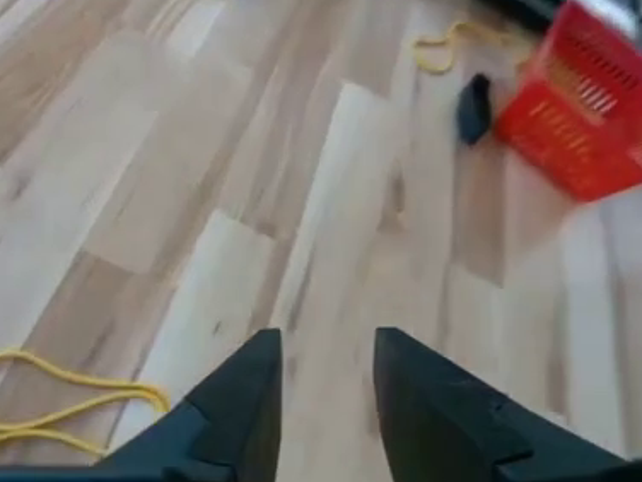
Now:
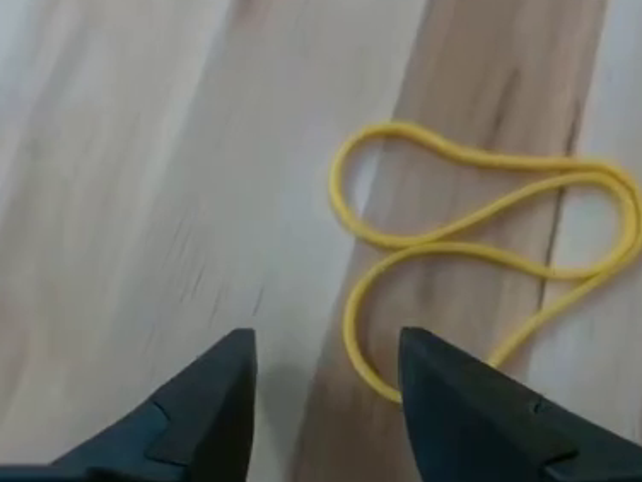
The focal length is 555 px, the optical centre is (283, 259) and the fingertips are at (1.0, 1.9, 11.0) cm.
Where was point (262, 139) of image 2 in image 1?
out of view
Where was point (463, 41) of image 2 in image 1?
[80, 305]
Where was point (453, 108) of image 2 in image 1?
[63, 346]
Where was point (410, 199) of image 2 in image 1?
[20, 400]
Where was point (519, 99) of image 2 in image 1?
[109, 344]
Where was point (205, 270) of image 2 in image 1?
out of view
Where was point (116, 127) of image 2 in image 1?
out of view
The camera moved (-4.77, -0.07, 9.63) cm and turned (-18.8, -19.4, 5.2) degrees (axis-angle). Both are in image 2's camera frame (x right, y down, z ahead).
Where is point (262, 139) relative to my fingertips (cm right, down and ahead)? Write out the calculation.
In image 1: out of view, so can't triangulate
Depth by eye ≈ 12.3 cm
Right of the camera = (x - centre x) * depth / focal length = (262 - 283) * 12.3 / 555 = -0.5 cm
Down from the camera = (y - centre y) * depth / focal length = (139 - 259) * 12.3 / 555 = -2.7 cm
From the fingertips = (right, down, depth) - fingertips = (-0.5, -2.7, 12.3) - (1.0, 1.9, 11.0) = (-1.5, -4.6, 1.3) cm
Between the fingers? no
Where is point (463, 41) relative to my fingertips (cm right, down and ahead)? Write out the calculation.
In image 1: (80, 305)
Lens distortion: small
Corrected for the turn = (80, 305) rotated by (18.8, 19.4, -5.2) degrees = (272, 131)
Shift in x = 272 - 463 = -191 px
Pixels from centre = 272 - 283 = -11 px
Depth = (focal length * move right - pixels from centre * move ahead) / shift = (555 * (-4.77) - (-11) * 9.63) / (-191) = (-2647.35 - (-105.93)) / (-191) = -2541.42 / (-191) = 13.3 cm
Right of the camera = (x - centre x) * depth / focal length = (463 - 283) * 13.3 / 555 = 4.3 cm
Down from the camera = (y - centre y) * depth / focal length = (41 - 259) * 13.3 / 555 = -5.2 cm
From the fingertips = (right, down, depth) - fingertips = (4.3, -5.2, 13.3) - (1.0, 1.9, 11.0) = (3.3, -7.1, 2.3) cm
Between the fingers? no
